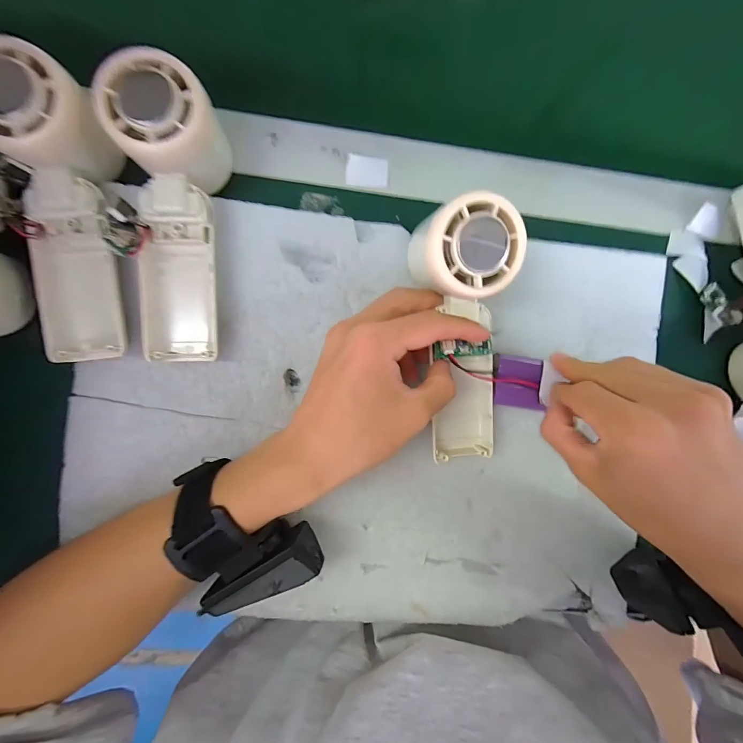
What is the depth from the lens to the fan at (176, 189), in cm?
21.9
